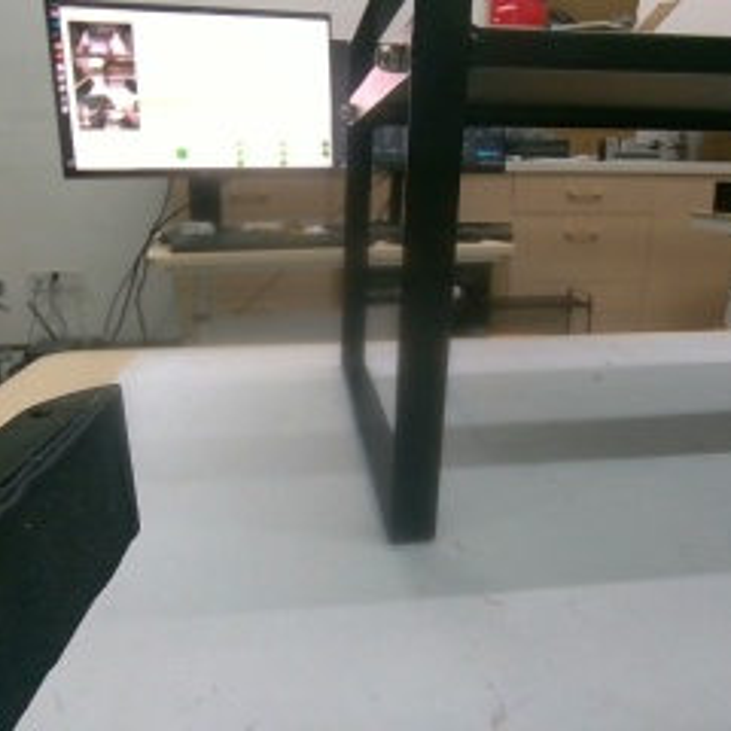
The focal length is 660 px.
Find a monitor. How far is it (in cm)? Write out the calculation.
Pixel: (193, 92)
Edges: (55, 106), (329, 117)
Apparent span = √((329 − 55)² + (117 − 106)²) = 274 px
Real span ≈ 61.4 cm
Distance = focal length × real span ÷ apparent span = 660 × 61.4 ÷ 274 = 147.9 cm
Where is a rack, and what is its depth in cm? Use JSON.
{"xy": [421, 306], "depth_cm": 36.1}
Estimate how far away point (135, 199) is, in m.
2.673
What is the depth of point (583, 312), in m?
2.498
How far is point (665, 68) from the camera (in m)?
0.378
